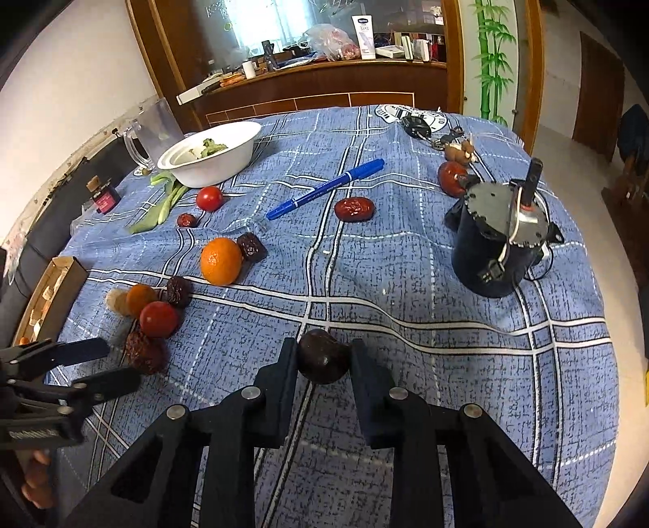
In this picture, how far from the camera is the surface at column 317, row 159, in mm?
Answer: approx. 276 millimeters
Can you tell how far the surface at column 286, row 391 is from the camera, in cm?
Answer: approx. 8.1 centimeters
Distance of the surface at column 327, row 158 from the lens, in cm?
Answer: approx. 27.4 centimeters
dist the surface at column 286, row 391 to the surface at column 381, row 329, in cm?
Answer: approx. 7.1 centimeters
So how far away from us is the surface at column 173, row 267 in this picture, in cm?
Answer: approx. 21.2 centimeters
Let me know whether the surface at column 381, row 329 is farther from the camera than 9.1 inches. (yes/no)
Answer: no
